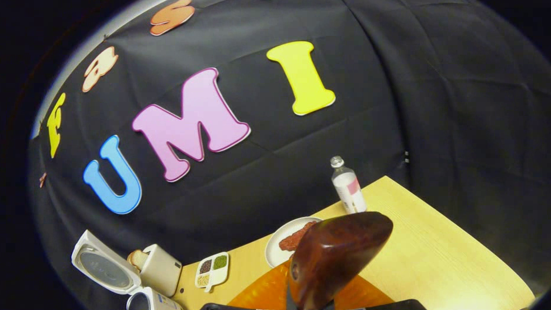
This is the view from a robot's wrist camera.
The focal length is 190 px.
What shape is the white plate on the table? Round
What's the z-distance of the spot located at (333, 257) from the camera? 54 mm
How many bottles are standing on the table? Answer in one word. One
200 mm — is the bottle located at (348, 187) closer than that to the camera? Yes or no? no
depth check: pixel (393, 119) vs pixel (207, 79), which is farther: pixel (393, 119)
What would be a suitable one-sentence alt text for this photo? A fisheye view of a light wooden table with a plate and a bottle on it, in front of a black cloth decorated with colorful letters.
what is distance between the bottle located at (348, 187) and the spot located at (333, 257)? 393 mm
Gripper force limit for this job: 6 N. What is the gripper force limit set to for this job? 6 N
